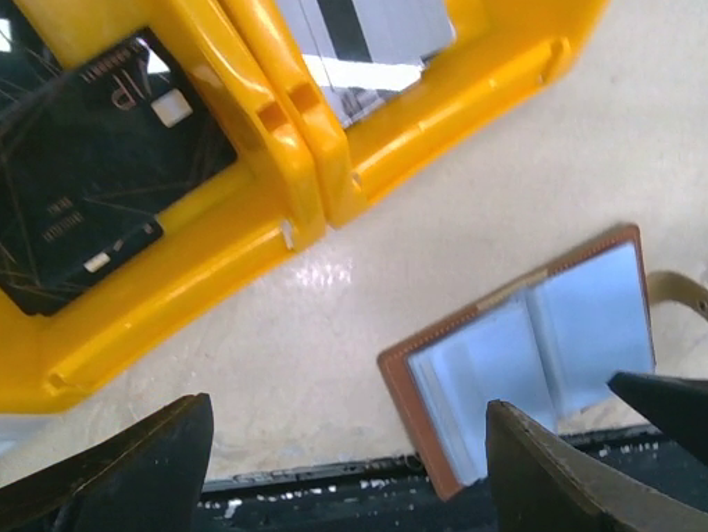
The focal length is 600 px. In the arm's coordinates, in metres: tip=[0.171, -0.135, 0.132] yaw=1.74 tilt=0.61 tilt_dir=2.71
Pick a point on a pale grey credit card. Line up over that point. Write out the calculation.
Pale grey credit card: pixel (367, 20)
Spot straight below the gripper: (250, 272)
Offset right in the image ≈ 0.044 m
Offset up in the image ≈ 0.099 m
Image right, in the arm's axes = (cos(yaw), sin(yaw)) = (cos(1.74), sin(1.74)) = (-0.168, 0.986)
Image up, in the arm's axes = (-sin(yaw), cos(yaw)) = (-0.986, -0.168)
Move = offset right * image right + offset up * image up = 0.044 * (-0.168, 0.986) + 0.099 * (-0.986, -0.168) = (-0.105, 0.027) m
New position = tip + move = (0.171, -0.135) + (-0.105, 0.027) = (0.066, -0.108) m
Length of the move = sqrt((-0.105)^2 + 0.027^2) = 0.108 m
Lined up before the move (within 0.02 m)? 0.108 >= 0.02, so no
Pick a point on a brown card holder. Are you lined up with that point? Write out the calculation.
Brown card holder: pixel (669, 285)
Spot straight below the gripper: (250, 272)
Offset right in the image ≈ 0.245 m
Offset up in the image ≈ -0.032 m
Image right, in the arm's axes = (cos(yaw), sin(yaw)) = (cos(1.74), sin(1.74)) = (-0.168, 0.986)
Image up, in the arm's axes = (-sin(yaw), cos(yaw)) = (-0.986, -0.168)
Move = offset right * image right + offset up * image up = 0.245 * (-0.168, 0.986) + (-0.032) * (-0.986, -0.168) = (-0.010, 0.247) m
New position = tip + move = (0.171, -0.135) + (-0.010, 0.247) = (0.161, 0.112) m
Length of the move = sqrt((-0.010)^2 + 0.247^2) = 0.247 m
Lined up (within 0.02 m)? 0.247 >= 0.02, so no
